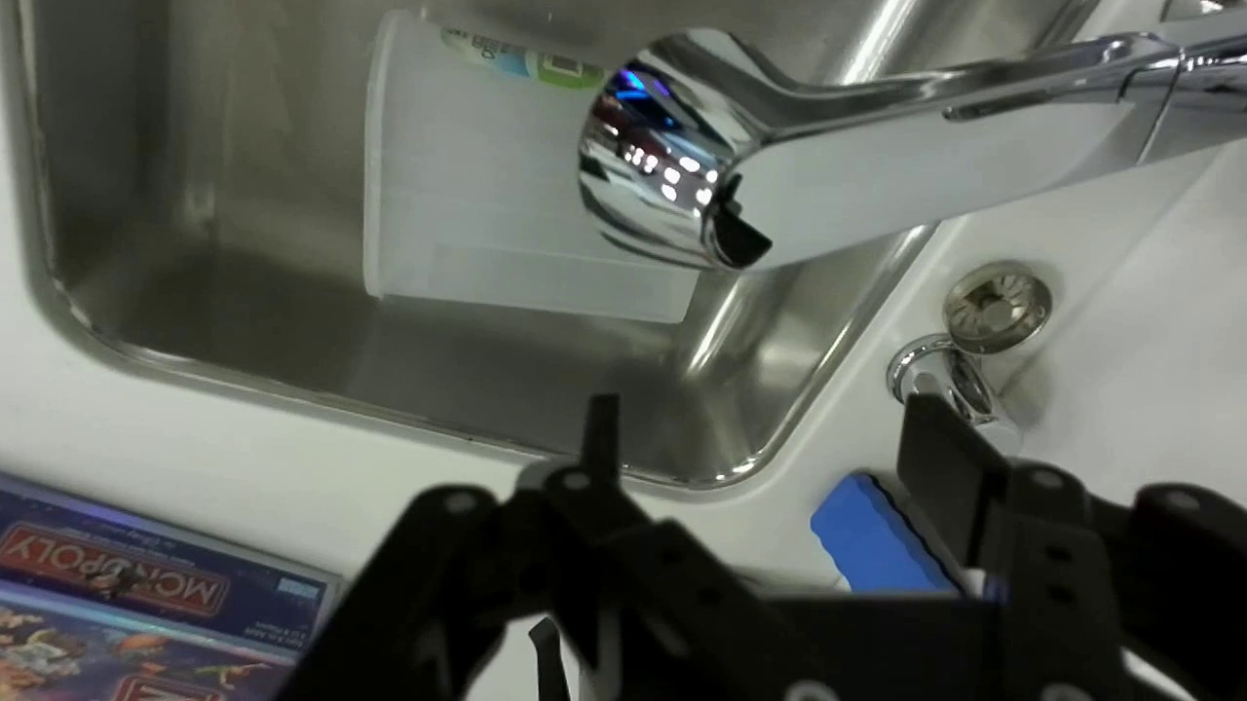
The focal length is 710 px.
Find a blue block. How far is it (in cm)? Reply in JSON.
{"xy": [873, 536], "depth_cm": 46.0}
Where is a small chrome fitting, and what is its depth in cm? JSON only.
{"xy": [946, 380], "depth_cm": 40.3}
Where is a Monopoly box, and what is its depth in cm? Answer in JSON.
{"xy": [145, 575], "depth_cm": 44.0}
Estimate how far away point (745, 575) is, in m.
0.57
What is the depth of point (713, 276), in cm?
51.5
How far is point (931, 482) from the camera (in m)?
0.15
